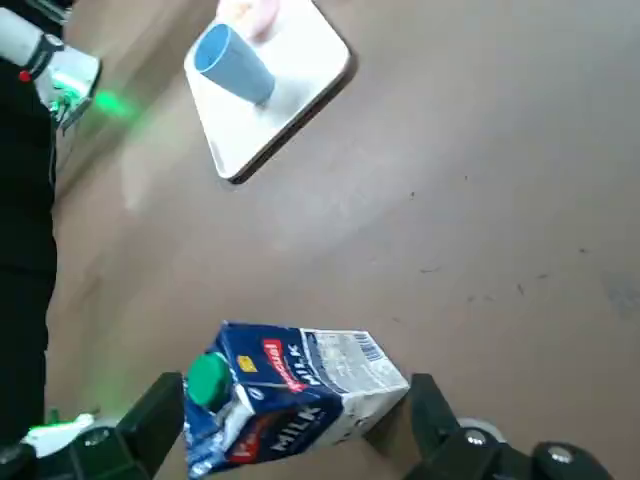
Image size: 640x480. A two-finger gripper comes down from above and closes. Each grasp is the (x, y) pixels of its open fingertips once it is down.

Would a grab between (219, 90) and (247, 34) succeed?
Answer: Yes

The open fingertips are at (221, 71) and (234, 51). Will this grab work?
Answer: No

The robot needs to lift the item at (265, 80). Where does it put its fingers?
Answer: [[209, 86], [245, 33]]

